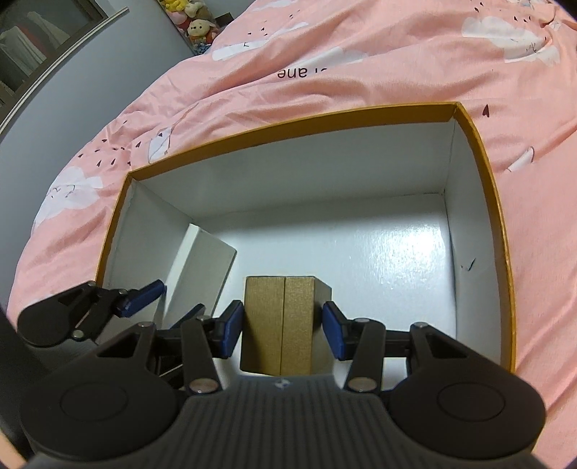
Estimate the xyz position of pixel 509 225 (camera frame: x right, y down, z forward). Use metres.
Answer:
(0.175, -0.013, 0.157)

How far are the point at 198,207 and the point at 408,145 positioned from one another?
0.740ft

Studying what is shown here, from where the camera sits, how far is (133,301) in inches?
7.02

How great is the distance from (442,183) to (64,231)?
476 mm

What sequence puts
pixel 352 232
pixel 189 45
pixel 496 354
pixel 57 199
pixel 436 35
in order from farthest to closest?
1. pixel 189 45
2. pixel 57 199
3. pixel 436 35
4. pixel 352 232
5. pixel 496 354

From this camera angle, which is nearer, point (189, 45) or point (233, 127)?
point (233, 127)

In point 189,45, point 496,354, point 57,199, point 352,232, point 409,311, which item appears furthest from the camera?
point 189,45

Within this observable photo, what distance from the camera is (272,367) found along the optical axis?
5.02 inches

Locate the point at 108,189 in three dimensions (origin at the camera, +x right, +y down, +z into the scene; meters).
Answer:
(-0.303, -0.091, 0.386)

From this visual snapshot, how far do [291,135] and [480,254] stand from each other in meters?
0.147

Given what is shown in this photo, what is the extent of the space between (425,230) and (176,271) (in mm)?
226

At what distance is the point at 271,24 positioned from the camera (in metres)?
0.539

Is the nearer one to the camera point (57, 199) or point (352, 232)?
point (352, 232)

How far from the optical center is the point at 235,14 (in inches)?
54.32

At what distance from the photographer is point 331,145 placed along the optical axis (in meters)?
0.184

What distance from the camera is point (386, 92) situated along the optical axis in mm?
262

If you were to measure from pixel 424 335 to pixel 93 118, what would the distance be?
5.130ft

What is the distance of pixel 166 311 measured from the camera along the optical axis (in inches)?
8.70

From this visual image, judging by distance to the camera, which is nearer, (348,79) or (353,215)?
(353,215)

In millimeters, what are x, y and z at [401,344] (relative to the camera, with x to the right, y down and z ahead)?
(42, 37, 86)

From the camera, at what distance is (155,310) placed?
223 millimetres

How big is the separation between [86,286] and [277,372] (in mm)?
154

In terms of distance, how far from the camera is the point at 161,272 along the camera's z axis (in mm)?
277
